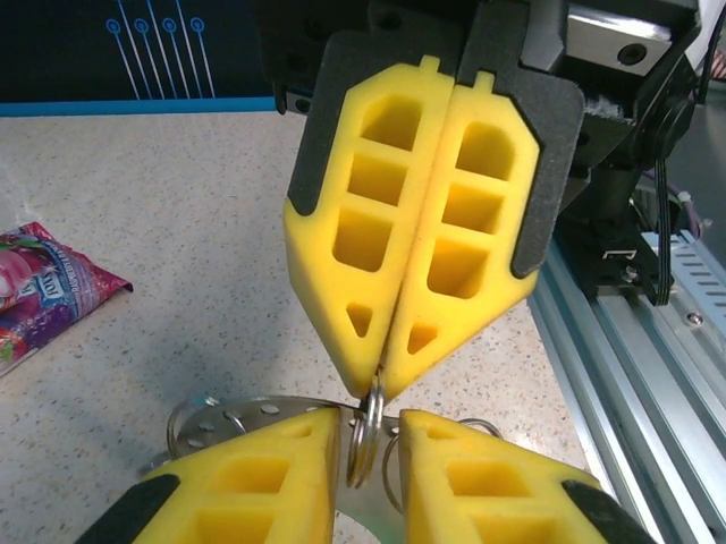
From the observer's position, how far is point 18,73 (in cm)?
61.5

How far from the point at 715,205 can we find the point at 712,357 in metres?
0.202

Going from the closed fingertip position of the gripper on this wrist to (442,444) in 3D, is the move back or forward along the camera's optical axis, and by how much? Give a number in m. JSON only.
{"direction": "back", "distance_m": 0.019}

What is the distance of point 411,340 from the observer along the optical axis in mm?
85

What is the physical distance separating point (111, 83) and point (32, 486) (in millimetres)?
576

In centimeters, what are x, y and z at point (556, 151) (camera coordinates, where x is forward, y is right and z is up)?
(8.4, 3.7, 2.3)

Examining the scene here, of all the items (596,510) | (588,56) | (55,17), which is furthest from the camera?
(55,17)

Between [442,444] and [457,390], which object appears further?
[457,390]

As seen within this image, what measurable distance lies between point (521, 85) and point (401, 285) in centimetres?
4.5

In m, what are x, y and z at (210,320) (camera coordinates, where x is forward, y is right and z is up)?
(0.322, -0.112, -0.036)

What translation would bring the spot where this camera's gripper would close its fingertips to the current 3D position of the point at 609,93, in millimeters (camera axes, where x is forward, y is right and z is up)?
(22, 64, 81)

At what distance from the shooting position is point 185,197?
43.9 cm

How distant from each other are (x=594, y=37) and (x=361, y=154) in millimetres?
65

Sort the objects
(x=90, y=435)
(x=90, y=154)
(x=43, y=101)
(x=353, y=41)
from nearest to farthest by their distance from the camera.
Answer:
(x=353, y=41)
(x=90, y=435)
(x=90, y=154)
(x=43, y=101)

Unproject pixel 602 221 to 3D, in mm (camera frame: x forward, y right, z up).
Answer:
(370, 202, 42)

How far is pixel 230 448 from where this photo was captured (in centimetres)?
7.3

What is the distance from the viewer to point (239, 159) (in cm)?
49.2

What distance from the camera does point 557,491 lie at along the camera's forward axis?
0.202ft

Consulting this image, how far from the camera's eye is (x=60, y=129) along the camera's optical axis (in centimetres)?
55.3

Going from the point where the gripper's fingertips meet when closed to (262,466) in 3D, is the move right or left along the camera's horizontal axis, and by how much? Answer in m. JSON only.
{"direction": "left", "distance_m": 0.018}

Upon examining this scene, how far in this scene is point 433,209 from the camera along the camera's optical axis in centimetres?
8.3

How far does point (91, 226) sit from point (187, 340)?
0.185m

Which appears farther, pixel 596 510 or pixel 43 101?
pixel 43 101

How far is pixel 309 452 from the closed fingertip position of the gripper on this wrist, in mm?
24

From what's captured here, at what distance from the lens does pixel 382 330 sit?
0.270ft

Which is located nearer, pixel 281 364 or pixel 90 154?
pixel 281 364
